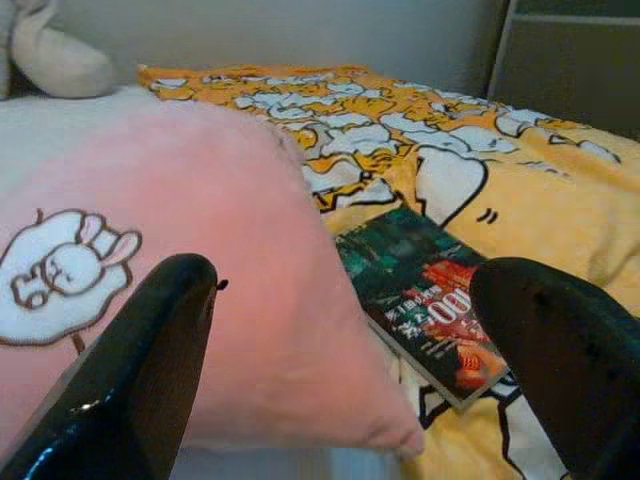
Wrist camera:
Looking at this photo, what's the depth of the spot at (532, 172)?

Maybe 462 millimetres.

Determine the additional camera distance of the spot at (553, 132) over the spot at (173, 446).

Close to 725 millimetres.

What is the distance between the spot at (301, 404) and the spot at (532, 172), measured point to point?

I'd say 398 millimetres.

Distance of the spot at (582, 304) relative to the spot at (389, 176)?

461 millimetres or so.

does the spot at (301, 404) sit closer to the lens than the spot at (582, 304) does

No.

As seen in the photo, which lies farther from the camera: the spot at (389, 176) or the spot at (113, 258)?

The spot at (389, 176) sits farther back.

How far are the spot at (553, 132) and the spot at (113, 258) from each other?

Roughly 847 millimetres in a straight line.

